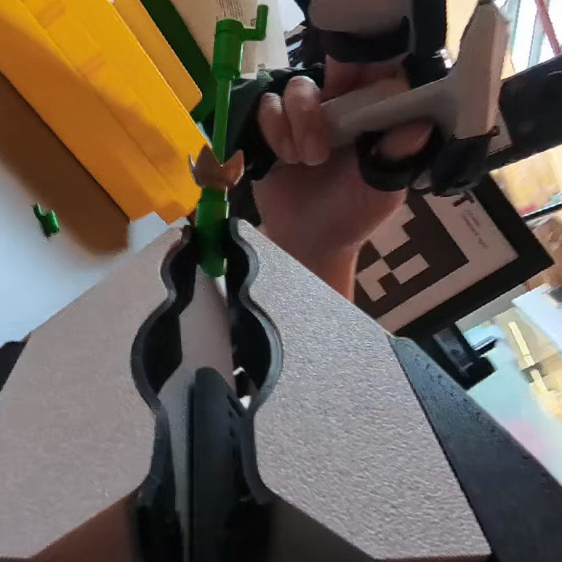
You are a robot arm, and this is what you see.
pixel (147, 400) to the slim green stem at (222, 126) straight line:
8.0 cm
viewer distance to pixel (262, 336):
9.9 cm
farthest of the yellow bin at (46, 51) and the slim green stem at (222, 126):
The yellow bin
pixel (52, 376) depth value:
8.5 cm
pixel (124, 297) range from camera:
10.3 cm
